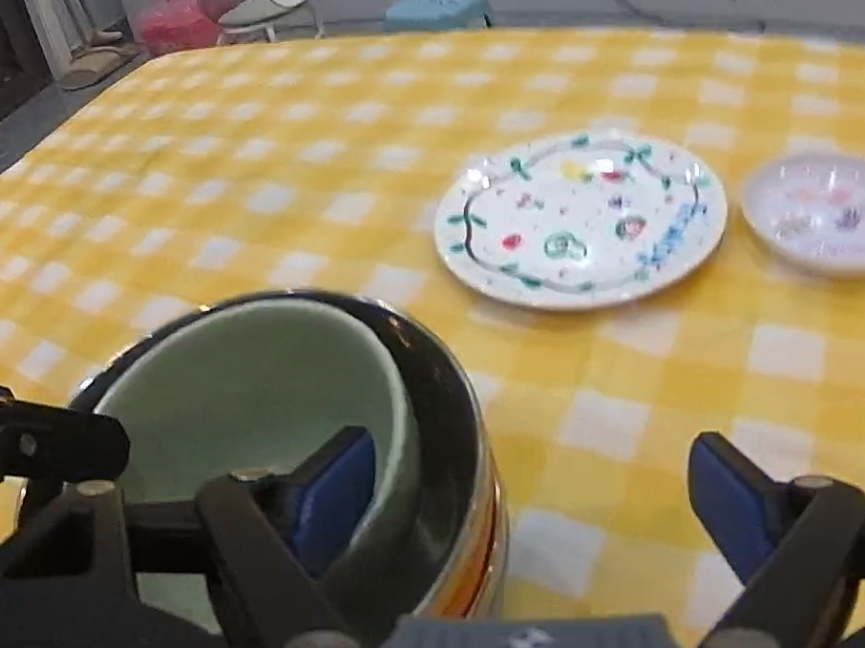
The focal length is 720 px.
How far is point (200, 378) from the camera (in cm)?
17.5
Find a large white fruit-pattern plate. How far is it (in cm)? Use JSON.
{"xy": [579, 219], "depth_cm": 37.1}
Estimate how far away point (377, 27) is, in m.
1.919
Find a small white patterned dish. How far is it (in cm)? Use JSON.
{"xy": [832, 215], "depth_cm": 35.2}
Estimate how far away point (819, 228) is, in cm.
34.6
